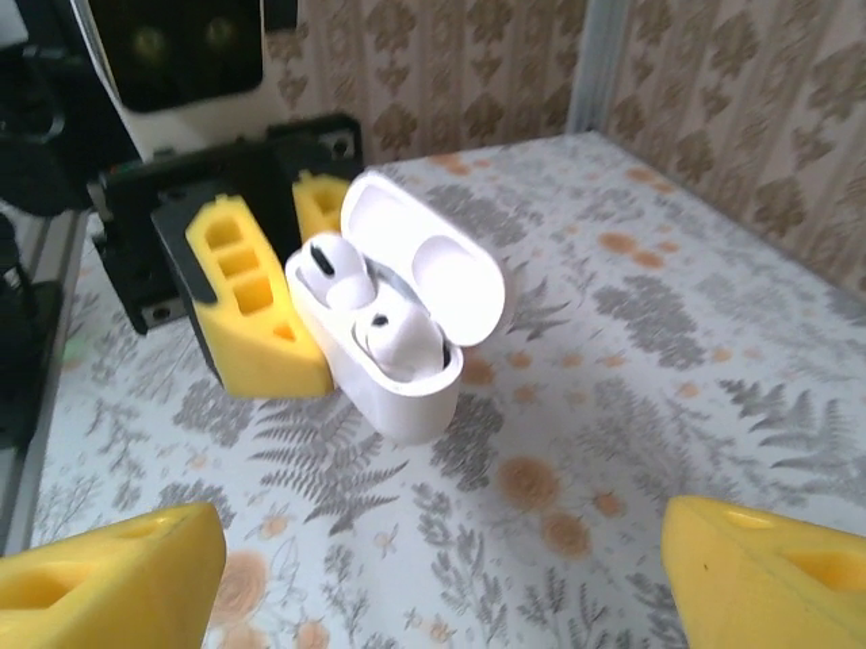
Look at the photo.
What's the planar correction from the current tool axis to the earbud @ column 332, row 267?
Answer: You'd move 26 millimeters to the left and 30 millimeters up.
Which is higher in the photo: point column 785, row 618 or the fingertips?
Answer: In the photo, the fingertips appear higher than point column 785, row 618.
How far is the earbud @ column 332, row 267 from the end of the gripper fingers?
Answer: Distance is 67 millimeters.
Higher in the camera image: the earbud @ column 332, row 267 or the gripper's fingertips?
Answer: In the camera image, the earbud @ column 332, row 267 appears higher than the gripper's fingertips.
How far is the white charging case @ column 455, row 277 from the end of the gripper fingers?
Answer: Distance is 53 millimeters.
